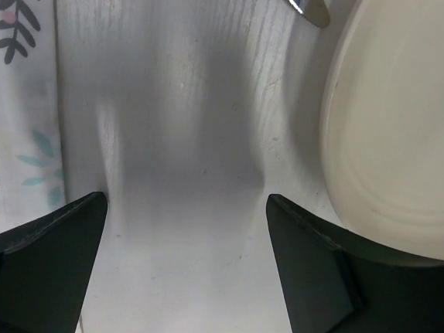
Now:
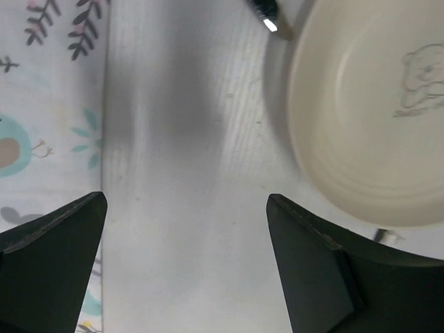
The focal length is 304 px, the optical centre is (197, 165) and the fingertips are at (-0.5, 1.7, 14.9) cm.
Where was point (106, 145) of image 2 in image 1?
[69, 175]
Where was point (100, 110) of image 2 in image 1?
[55, 131]
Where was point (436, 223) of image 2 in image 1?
out of view
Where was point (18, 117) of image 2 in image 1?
out of view
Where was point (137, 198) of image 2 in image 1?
[117, 234]
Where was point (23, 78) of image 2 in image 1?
out of view
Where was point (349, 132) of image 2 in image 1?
[390, 146]
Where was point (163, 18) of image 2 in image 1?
out of view
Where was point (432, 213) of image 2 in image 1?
out of view
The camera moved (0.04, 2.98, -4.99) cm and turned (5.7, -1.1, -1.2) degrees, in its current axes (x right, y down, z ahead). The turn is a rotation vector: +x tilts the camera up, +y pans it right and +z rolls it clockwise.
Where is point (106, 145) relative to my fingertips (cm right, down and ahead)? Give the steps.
In image 1: (69, 175)
Lens distortion: small
Without the rotation = (69, 175) rotated by (-5.7, 1.1, 1.2) degrees = (74, 203)
Parallax in y = 203 - 145 = 58 px
Pixels from centre = 203 - 165 = 38 px
Depth = (focal length * move down - pixels from centre * move ahead) / parallax = (304 * 2.98 - 38 * (-4.99)) / 58 = (905.92 - (-189.62)) / 58 = 1095.54 / 58 = 18.9 cm
Right of the camera = (x - centre x) * depth / focal length = (106 - 197) * 18.9 / 304 = -5.7 cm
Down from the camera = (y - centre y) * depth / focal length = (145 - 165) * 18.9 / 304 = -1.2 cm
Offset = (right, down, depth) - fingertips = (-5.7, -1.2, 18.9) - (-0.5, 1.7, 14.9) = (-5.2, -2.9, 4.0) cm
Between the fingers? no
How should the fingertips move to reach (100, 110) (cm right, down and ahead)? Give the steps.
In image 1: (55, 131)
Lens distortion: small
Without the rotation = (55, 131) rotated by (-5.7, 1.1, 1.2) degrees = (63, 159)
Parallax in y = 159 - 110 = 49 px
Pixels from centre = 159 - 165 = -6 px
Depth = (focal length * move down - pixels from centre * move ahead) / parallax = (304 * 2.98 - (-6) * (-4.99)) / 49 = (905.92 - 29.94) / 49 = 875.98 / 49 = 17.9 cm
Right of the camera = (x - centre x) * depth / focal length = (100 - 197) * 17.9 / 304 = -5.7 cm
Down from the camera = (y - centre y) * depth / focal length = (110 - 165) * 17.9 / 304 = -3.2 cm
Offset = (right, down, depth) - fingertips = (-5.7, -3.2, 17.9) - (-0.5, 1.7, 14.9) = (-5.2, -4.9, 3.0) cm
Between the fingers? no
